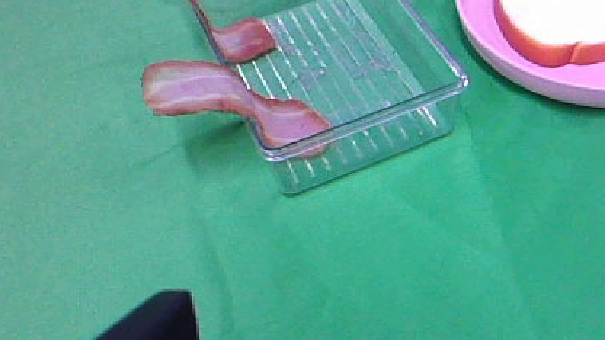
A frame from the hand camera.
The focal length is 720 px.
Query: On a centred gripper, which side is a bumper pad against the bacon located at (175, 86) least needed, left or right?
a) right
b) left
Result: a)
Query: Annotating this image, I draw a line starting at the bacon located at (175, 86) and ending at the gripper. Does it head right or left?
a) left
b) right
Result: b)
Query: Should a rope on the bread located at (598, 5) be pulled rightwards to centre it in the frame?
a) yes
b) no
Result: b)
